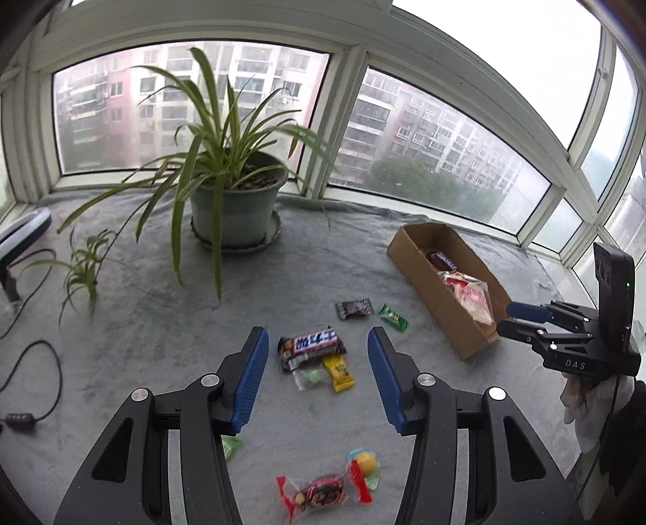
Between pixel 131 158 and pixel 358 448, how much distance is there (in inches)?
25.66

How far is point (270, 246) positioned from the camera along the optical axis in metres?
0.390

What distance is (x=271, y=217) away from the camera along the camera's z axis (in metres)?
0.431

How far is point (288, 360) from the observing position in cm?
26.2

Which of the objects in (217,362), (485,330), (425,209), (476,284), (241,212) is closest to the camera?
(217,362)

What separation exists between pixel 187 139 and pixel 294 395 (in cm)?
48.7

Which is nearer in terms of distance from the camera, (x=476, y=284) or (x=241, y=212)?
(x=241, y=212)

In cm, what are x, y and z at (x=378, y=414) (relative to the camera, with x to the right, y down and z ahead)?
(7.0, 17.0, 24.6)

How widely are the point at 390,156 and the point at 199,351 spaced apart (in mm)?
525

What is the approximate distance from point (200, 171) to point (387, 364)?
0.287 metres

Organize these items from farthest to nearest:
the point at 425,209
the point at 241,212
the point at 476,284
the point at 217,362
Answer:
the point at 425,209 → the point at 476,284 → the point at 241,212 → the point at 217,362

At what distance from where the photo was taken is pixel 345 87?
0.331 m

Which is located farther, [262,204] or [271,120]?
[271,120]

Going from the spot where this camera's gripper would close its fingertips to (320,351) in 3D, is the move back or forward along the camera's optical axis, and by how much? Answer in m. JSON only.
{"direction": "forward", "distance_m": 0.140}

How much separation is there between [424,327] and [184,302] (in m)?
0.349

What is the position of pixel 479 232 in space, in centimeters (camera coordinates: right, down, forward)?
(51.6, -11.5, 66.9)

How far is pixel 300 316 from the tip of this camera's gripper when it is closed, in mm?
190

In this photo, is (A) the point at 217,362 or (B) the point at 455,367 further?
(B) the point at 455,367

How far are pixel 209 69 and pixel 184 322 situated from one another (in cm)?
32.5

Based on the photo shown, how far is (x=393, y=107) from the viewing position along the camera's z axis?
416mm

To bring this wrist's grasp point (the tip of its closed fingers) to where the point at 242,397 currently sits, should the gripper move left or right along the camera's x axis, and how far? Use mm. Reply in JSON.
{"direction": "left", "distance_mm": 25}

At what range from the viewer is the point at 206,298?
0.295m

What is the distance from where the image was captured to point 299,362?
0.856ft

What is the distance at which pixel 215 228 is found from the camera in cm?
23.6

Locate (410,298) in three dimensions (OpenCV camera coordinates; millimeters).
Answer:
(153, 50, 391)

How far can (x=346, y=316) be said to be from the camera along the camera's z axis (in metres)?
0.335

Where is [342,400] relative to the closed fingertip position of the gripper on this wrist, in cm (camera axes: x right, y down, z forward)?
(2.7, 11.4, 12.0)
